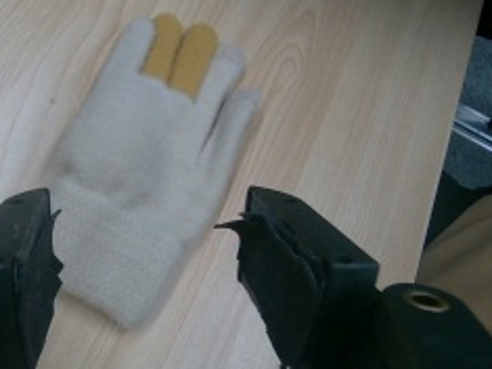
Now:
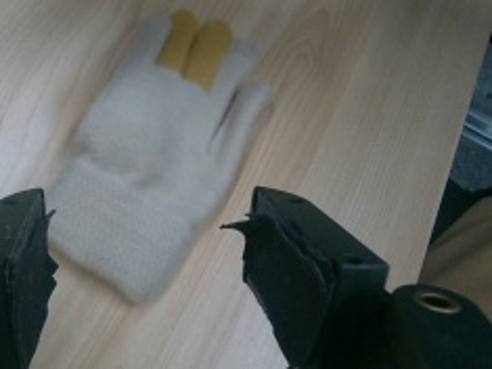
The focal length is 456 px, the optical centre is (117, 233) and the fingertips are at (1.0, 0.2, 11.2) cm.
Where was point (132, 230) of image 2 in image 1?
[121, 253]
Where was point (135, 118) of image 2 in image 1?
[120, 134]
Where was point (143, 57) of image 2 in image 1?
[126, 66]
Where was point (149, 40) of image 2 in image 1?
[132, 48]
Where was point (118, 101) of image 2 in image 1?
[102, 116]
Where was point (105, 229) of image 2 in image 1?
[94, 254]
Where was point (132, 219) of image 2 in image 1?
[122, 241]
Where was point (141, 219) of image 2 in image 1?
[130, 241]
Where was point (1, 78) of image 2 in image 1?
out of view
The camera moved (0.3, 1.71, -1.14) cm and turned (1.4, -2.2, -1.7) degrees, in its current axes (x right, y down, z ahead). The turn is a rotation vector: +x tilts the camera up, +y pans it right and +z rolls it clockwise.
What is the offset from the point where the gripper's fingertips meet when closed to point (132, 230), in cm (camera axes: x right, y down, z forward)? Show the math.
Same point in image 1: (121, 253)
Lens distortion: small
With the camera's turn undone = (121, 253) rotated by (-1.4, 2.2, 1.7) degrees = (138, 265)
Parallax in y = 265 - 230 = 35 px
Pixels from centre = 265 - 233 = 32 px
Depth = (focal length * move down - pixels from centre * move ahead) / parallax = (456 * 1.71 - 32 * (-1.14)) / 35 = (779.76 - (-36.48)) / 35 = 816.24 / 35 = 23.3 cm
Right of the camera = (x - centre x) * depth / focal length = (132 - 117) * 23.3 / 456 = 0.8 cm
Down from the camera = (y - centre y) * depth / focal length = (230 - 233) * 23.3 / 456 = -0.2 cm
Offset = (right, down, depth) - fingertips = (0.8, -0.2, 23.3) - (1.0, 0.2, 11.2) = (-0.2, -0.4, 12.1) cm
Would the fingertips close on that exact spot? no
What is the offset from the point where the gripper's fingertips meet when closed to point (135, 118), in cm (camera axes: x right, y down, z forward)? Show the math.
Same point in image 1: (120, 134)
Lens distortion: small
With the camera's turn undone = (120, 134) rotated by (-1.4, 2.2, 1.7) degrees = (140, 146)
Parallax in y = 146 - 118 = 28 px
Pixels from centre = 146 - 233 = -87 px
Depth = (focal length * move down - pixels from centre * move ahead) / parallax = (456 * 1.71 - (-87) * (-1.14)) / 28 = (779.76 - 99.18) / 28 = 680.58 / 28 = 24.3 cm
Right of the camera = (x - centre x) * depth / focal length = (135 - 117) * 24.3 / 456 = 1.0 cm
Down from the camera = (y - centre y) * depth / focal length = (118 - 233) * 24.3 / 456 = -6.1 cm
Offset = (right, down, depth) - fingertips = (1.0, -6.1, 24.3) - (1.0, 0.2, 11.2) = (0.0, -6.3, 13.1) cm
Would the fingertips close on that exact spot? no
